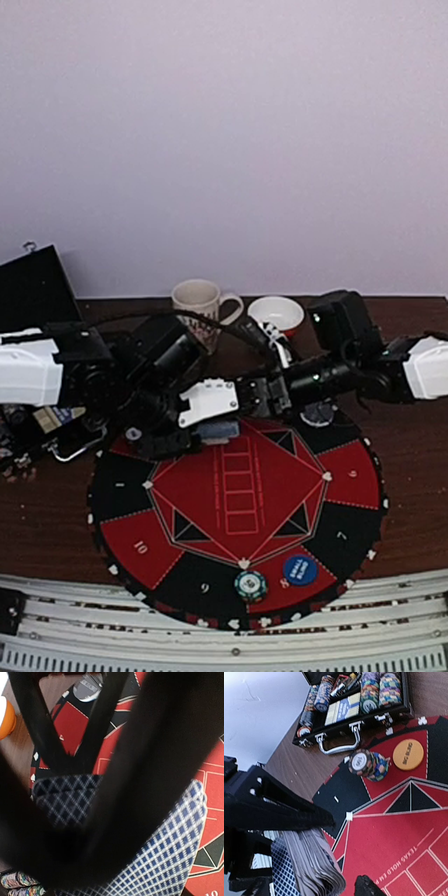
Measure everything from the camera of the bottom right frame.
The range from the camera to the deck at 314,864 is 9.9 cm.
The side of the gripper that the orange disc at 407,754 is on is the right.
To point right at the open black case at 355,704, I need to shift 8.9 cm right and 10.9 cm up.
